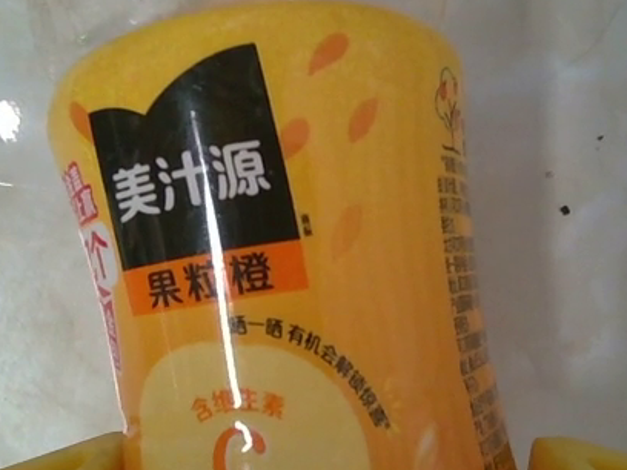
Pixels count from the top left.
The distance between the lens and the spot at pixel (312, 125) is 7 cm.
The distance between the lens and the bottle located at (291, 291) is 7 cm.
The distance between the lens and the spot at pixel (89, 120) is 7 cm.
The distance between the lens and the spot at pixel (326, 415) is 7 cm.
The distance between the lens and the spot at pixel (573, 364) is 13 cm.
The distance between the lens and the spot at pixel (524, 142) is 13 cm.
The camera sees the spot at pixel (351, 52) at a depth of 7 cm.
